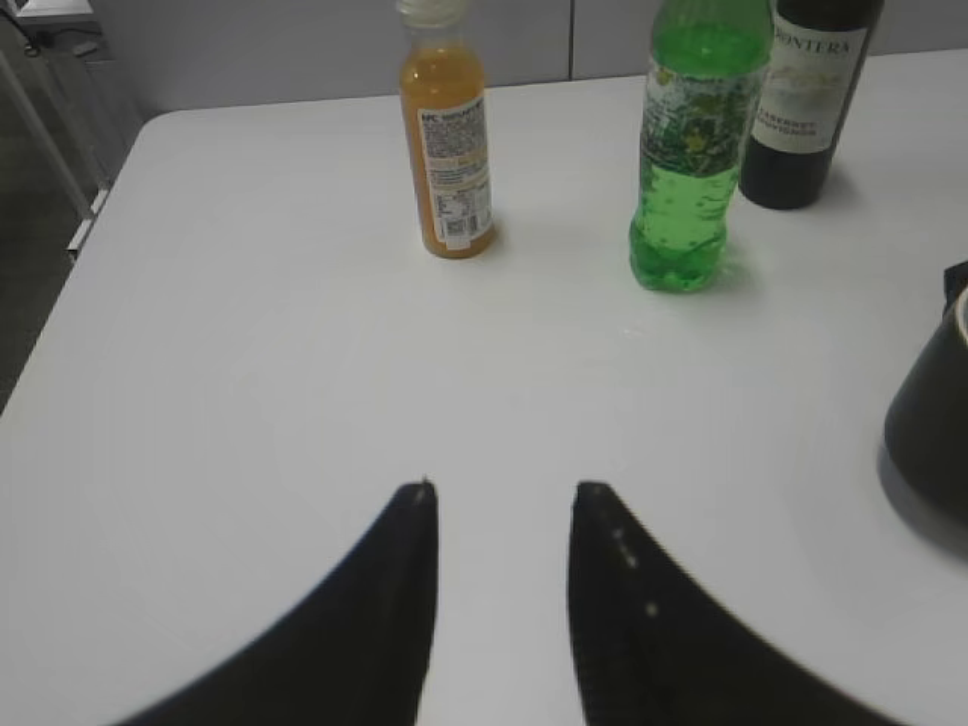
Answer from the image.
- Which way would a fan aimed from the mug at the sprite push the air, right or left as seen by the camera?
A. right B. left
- B
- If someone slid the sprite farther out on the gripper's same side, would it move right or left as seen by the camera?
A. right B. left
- A
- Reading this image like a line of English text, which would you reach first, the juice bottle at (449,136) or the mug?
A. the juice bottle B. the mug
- A
